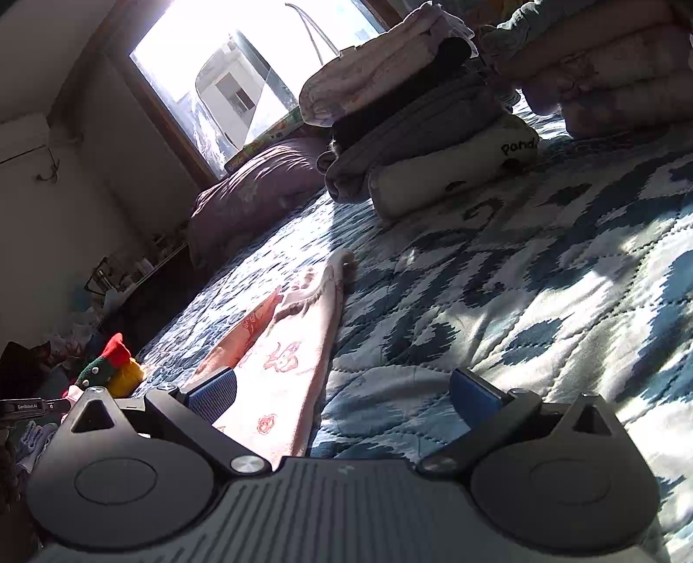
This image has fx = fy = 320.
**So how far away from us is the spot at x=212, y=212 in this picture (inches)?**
Its depth is about 49.7 inches.

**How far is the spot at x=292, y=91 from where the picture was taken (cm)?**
Maybe 151.7 centimetres.

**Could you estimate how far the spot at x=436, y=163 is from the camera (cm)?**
I'd say 31.0 centimetres.

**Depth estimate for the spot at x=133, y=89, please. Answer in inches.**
60.1 inches.

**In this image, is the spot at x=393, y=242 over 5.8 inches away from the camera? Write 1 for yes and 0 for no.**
1

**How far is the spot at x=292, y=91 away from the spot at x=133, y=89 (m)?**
Best guess: 1.149 metres.

